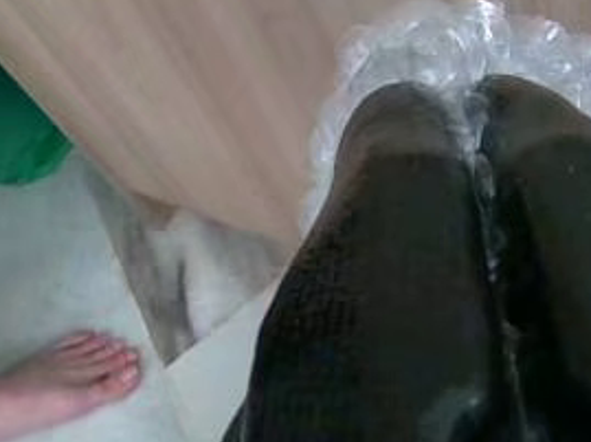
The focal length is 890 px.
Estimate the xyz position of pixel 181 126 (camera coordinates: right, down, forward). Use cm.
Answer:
(-8.6, -7.2, 67.1)

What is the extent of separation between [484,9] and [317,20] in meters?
0.33

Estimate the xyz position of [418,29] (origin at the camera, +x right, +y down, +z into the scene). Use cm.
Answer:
(1.6, -2.6, 11.7)

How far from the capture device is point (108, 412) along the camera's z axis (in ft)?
2.95

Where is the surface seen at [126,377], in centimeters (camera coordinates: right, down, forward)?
(-16.5, 15.0, 90.3)

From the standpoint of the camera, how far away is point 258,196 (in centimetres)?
74.0

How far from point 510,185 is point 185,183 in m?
0.74

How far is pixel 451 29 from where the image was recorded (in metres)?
0.12

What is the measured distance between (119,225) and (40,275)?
10.0 cm

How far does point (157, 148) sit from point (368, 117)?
0.68 meters

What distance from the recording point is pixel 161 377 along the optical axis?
2.955ft

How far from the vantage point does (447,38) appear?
0.377 feet

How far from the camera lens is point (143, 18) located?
21.02 inches

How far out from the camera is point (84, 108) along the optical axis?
29.42 inches

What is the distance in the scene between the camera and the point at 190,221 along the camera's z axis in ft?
3.20

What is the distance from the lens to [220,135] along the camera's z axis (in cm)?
64.9

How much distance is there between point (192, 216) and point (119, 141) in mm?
208
